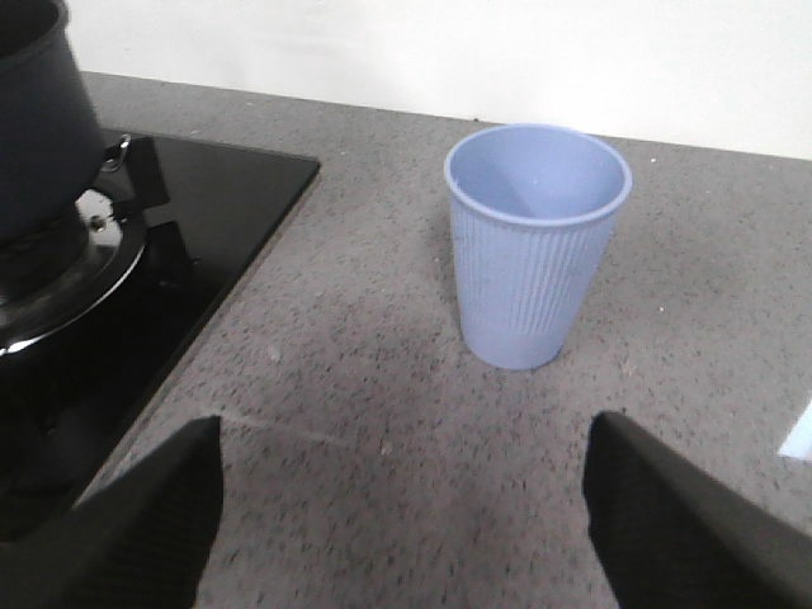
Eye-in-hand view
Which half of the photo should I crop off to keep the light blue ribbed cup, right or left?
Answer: left
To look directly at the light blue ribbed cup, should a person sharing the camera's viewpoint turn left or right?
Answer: right
